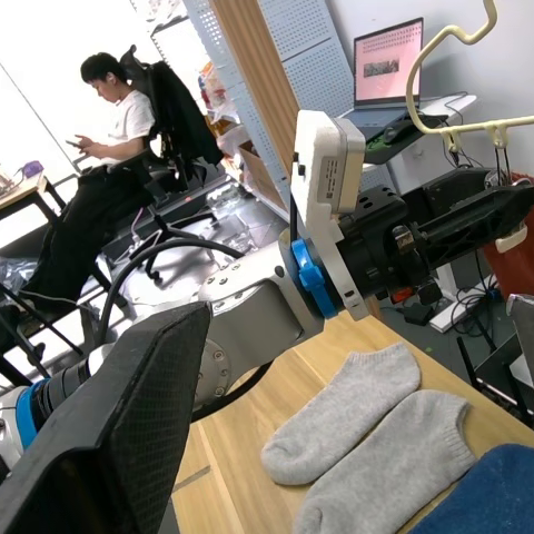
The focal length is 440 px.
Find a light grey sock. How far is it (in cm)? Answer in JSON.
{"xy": [374, 381], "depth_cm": 44.9}
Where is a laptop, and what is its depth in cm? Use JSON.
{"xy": [386, 52], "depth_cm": 135.0}
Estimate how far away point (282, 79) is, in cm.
50.0
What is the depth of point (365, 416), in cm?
42.1
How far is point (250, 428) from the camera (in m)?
0.467
